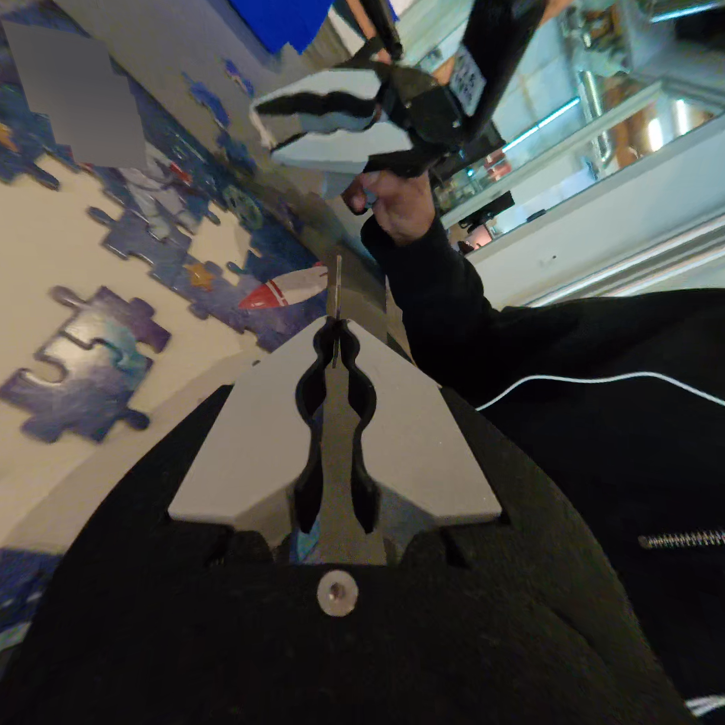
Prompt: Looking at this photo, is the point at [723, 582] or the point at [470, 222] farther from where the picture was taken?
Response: The point at [470, 222]

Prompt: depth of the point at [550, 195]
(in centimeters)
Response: Roughly 416 centimeters

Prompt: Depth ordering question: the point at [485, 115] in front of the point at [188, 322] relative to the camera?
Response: Nope

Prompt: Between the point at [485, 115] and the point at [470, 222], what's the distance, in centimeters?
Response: Roughly 473 centimeters

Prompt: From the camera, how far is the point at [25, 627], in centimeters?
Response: Roughly 8 centimeters

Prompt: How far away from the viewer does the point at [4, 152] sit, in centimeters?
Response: Roughly 12 centimeters

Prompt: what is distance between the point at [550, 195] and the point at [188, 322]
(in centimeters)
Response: Roughly 498 centimeters

